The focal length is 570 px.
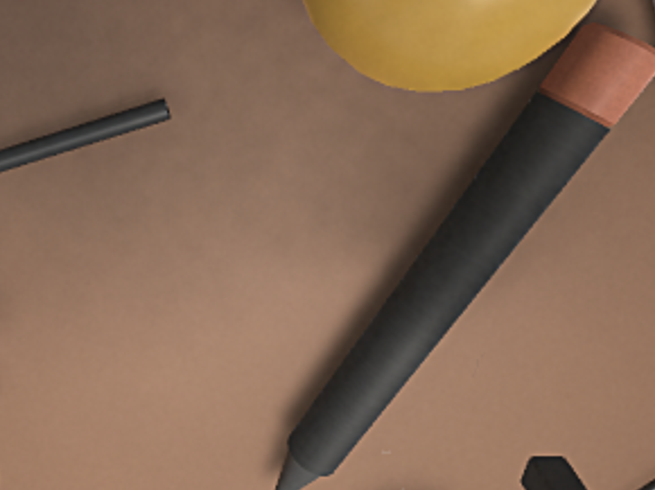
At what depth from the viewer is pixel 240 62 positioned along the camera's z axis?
0.112 m

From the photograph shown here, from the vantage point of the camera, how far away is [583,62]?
11.8 cm

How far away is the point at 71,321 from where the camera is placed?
0.431 ft

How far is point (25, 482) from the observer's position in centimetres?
15.4

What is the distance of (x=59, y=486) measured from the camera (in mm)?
158

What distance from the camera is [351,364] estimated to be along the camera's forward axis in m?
0.146

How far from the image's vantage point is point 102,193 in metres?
0.118

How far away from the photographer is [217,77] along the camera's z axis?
4.43 inches

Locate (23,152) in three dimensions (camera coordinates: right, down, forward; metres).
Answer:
(-0.061, -0.019, 0.105)

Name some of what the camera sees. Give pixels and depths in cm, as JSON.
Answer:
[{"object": "marker", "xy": [473, 242], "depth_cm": 12.9}]
